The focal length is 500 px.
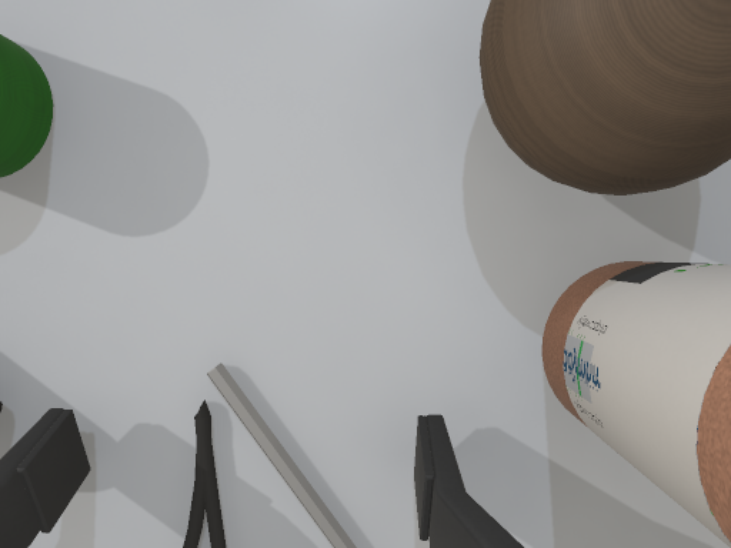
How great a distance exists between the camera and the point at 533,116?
3.44 inches

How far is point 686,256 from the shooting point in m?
0.126

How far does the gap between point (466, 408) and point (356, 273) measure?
0.148ft

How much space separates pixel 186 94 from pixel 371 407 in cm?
9.3

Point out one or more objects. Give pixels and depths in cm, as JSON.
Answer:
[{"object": "ball", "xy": [611, 89], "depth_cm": 7.6}]

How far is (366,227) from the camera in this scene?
0.417 ft

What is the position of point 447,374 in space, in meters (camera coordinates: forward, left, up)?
(0.128, -0.021, -0.026)

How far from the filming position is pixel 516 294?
12.7 cm

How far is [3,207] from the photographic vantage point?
5.08 inches

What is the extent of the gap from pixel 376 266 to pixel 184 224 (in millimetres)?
50

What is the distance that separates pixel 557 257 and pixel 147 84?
0.113 m

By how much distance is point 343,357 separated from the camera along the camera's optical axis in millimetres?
129

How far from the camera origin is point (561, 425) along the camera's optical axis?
0.421 ft

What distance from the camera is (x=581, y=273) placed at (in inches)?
4.98

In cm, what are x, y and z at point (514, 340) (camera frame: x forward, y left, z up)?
(12.8, -3.8, -1.7)
